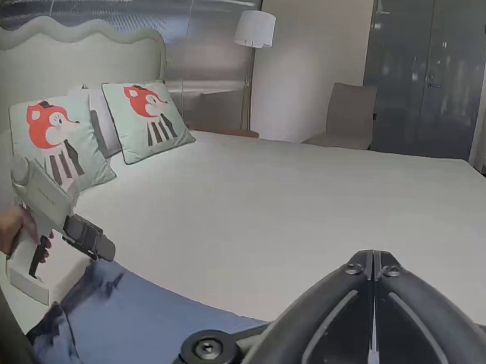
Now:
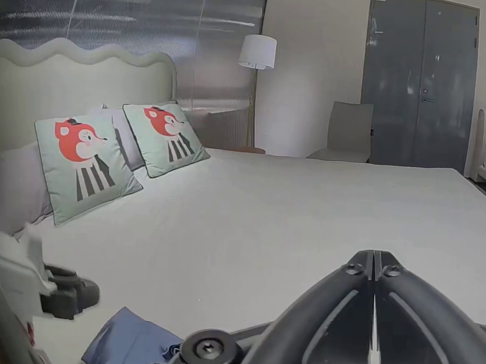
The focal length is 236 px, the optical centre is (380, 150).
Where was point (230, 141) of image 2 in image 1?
[222, 124]
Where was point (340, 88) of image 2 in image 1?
[341, 72]
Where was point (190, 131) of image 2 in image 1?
[174, 112]
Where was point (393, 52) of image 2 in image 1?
[399, 35]
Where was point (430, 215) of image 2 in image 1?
[444, 217]
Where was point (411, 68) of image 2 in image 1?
[418, 52]
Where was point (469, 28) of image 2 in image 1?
[480, 13]
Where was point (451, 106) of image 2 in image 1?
[458, 93]
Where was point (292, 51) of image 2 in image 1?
[292, 30]
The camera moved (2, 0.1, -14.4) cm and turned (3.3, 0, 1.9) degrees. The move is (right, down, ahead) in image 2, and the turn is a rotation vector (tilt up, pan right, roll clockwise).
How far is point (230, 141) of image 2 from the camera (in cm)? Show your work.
In image 1: (222, 124)
Lens distortion: too large to triangulate
Estimated depth ≈ 224.5 cm
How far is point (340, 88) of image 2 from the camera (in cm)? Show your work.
In image 1: (341, 72)
Lens distortion: small
Corrected for the turn = (341, 72) rotated by (-3.3, 0, -1.9) degrees = (339, 88)
Shift in x = 339 - 340 = -1 px, too small to triangulate
Estimated depth ≈ 277.3 cm
